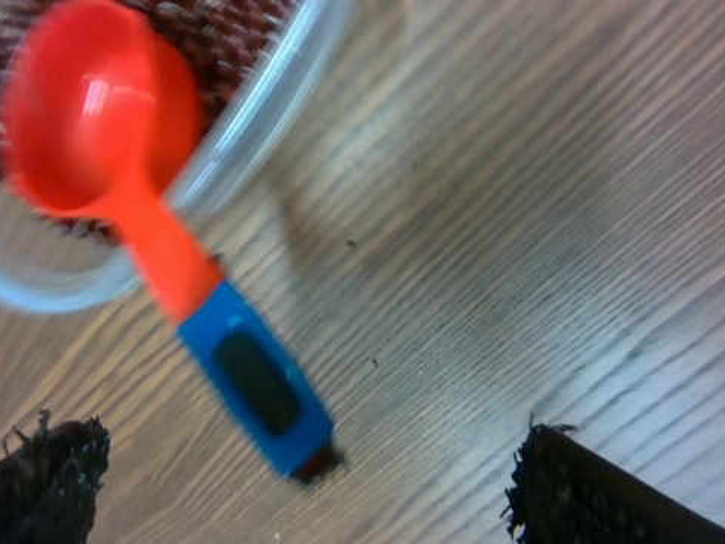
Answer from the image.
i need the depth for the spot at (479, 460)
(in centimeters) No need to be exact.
23 cm
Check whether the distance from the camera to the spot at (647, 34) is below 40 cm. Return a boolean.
true
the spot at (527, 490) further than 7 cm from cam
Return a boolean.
true
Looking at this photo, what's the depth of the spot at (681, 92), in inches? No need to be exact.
7 in
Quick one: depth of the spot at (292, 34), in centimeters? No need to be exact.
12 cm
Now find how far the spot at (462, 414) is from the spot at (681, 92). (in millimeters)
150 mm
